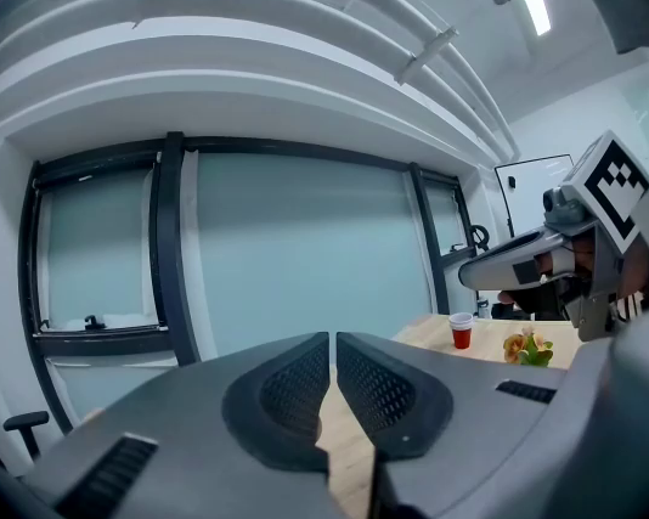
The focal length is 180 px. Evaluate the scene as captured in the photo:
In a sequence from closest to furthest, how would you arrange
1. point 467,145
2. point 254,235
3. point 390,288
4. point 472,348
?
point 472,348 < point 254,235 < point 390,288 < point 467,145

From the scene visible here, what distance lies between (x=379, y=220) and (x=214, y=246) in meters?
0.973

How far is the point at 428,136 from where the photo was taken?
1036 mm

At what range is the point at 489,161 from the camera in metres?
1.547

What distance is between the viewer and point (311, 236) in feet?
3.132

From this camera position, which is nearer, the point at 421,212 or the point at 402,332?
the point at 402,332

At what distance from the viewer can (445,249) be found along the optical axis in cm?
147.7

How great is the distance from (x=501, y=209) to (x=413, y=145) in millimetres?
1426

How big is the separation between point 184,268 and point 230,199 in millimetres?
371

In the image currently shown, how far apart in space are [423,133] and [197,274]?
63.24 inches

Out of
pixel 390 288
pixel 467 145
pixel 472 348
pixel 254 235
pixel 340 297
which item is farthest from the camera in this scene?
pixel 467 145

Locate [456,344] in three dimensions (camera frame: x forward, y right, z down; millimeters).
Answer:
(462, 398, 270)

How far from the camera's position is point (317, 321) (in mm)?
927

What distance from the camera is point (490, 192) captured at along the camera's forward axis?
4.831 ft

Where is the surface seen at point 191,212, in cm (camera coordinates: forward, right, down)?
(71.0, -60.1, -20.2)

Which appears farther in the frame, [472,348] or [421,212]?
[421,212]

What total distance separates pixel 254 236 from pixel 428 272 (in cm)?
125.7

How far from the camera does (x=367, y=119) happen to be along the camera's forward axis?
2.501 feet

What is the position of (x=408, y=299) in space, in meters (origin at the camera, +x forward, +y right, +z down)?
(1.214, 0.594, 0.293)

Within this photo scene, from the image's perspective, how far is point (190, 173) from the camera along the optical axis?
2.277ft

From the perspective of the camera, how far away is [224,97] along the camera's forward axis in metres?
0.495

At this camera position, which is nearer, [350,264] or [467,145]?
[350,264]

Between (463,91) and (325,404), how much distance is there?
1869 mm
